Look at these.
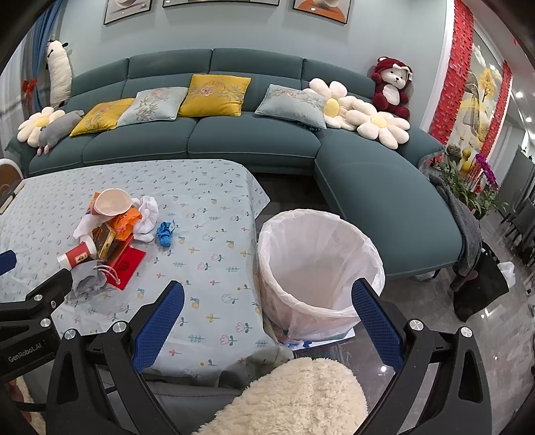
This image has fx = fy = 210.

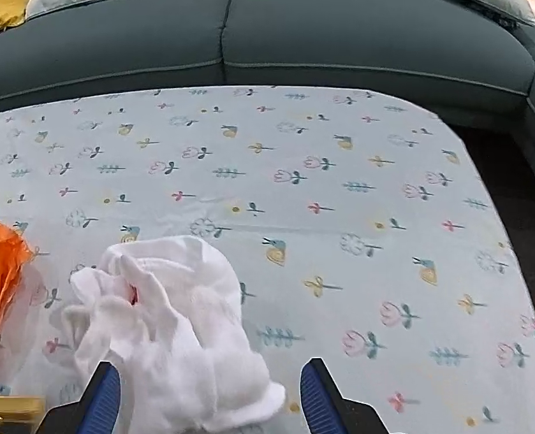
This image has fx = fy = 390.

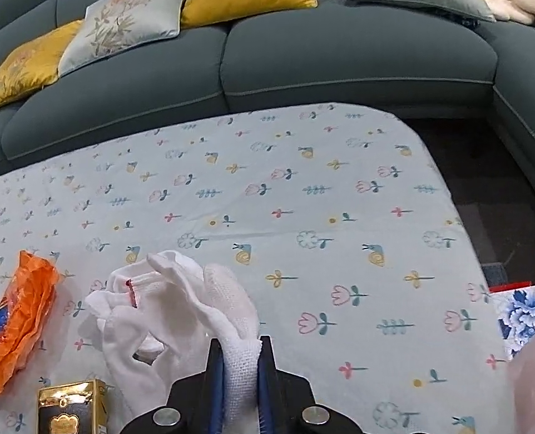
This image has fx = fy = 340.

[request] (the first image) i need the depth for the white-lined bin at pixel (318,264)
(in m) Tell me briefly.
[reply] Somewhere near 0.529 meters.
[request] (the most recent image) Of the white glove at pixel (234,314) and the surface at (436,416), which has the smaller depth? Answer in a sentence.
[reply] Pretty sure it's the white glove at pixel (234,314).
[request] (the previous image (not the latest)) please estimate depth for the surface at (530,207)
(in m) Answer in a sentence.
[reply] It's about 0.917 meters away.
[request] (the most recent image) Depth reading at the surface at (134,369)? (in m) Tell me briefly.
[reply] Roughly 0.148 meters from the viewpoint.
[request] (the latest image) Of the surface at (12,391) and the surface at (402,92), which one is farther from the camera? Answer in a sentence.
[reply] I think the surface at (402,92).
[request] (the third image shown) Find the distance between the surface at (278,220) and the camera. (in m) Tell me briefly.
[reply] About 0.278 meters from the camera.
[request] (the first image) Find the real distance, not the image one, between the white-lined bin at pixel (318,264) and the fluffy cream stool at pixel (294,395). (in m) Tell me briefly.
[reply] Close to 0.396 meters.
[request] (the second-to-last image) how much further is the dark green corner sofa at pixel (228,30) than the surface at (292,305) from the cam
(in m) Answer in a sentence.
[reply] My estimate is 0.509 meters.
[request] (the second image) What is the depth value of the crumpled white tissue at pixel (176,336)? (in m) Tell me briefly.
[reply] Approximately 0.153 meters.
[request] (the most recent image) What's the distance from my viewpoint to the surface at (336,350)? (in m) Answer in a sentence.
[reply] It's about 0.197 meters away.
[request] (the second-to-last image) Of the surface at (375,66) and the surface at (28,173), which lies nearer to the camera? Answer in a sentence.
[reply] The surface at (28,173) is nearer the lens.
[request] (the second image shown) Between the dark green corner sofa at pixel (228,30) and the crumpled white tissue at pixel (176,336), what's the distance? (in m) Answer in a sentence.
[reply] The distance is about 0.715 meters.
